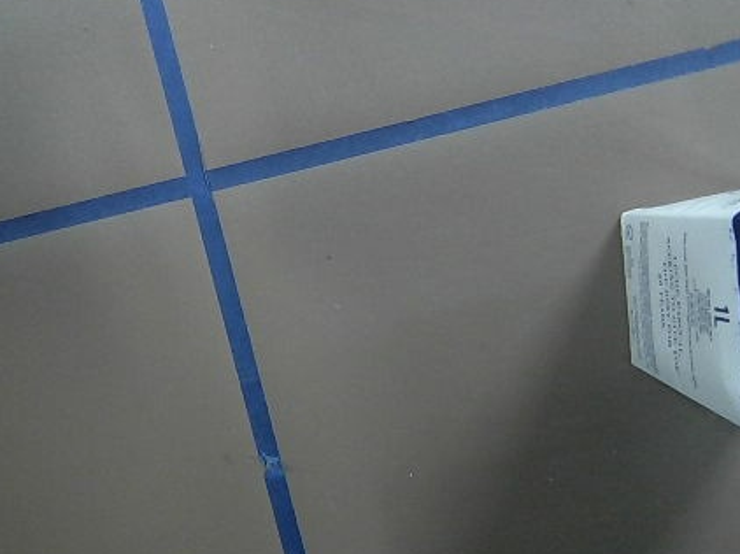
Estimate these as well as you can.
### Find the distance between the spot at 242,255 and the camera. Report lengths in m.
0.369

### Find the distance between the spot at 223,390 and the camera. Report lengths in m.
0.375

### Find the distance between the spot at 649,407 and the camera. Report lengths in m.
0.377

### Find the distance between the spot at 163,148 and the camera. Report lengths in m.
0.364

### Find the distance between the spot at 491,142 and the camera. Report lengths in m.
0.365

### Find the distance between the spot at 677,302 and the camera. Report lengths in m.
0.309

